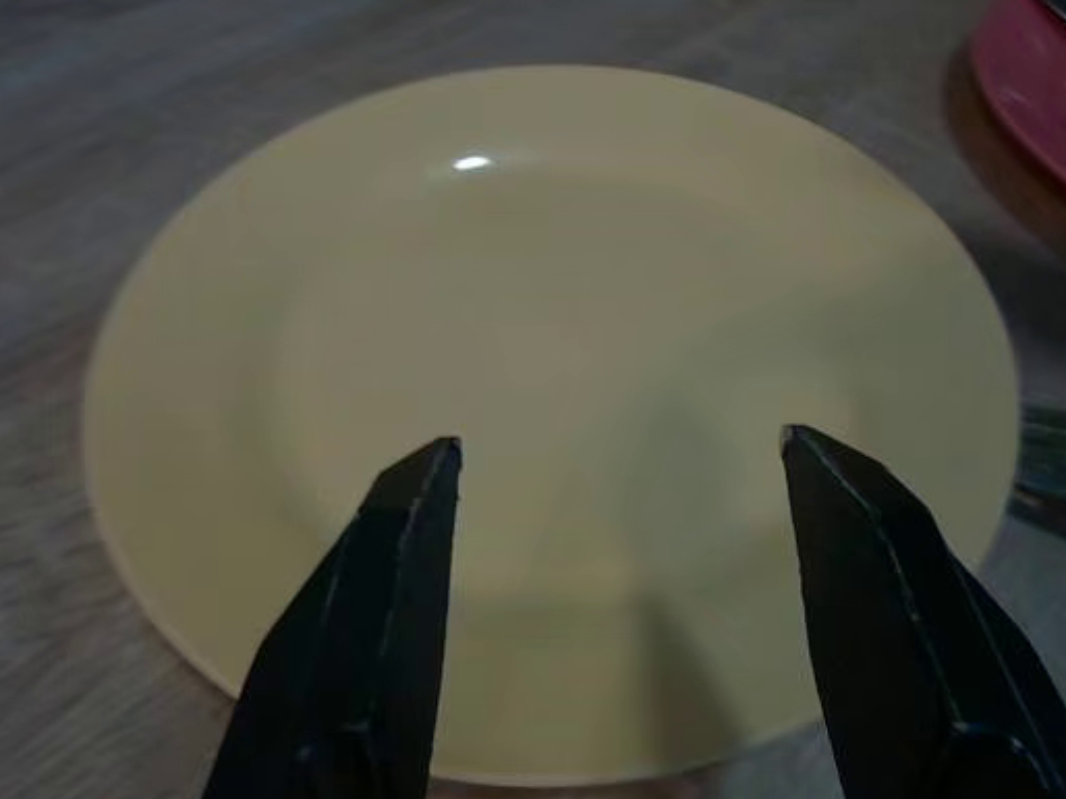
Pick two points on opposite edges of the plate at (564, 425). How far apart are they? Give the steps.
Real size ~ 19.0 cm
Edges: (86, 425), (1015, 425)
Size in pixels = 1015 - 86 = 929 px
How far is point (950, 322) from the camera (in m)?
0.19
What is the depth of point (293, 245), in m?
0.22
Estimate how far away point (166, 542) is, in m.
0.16
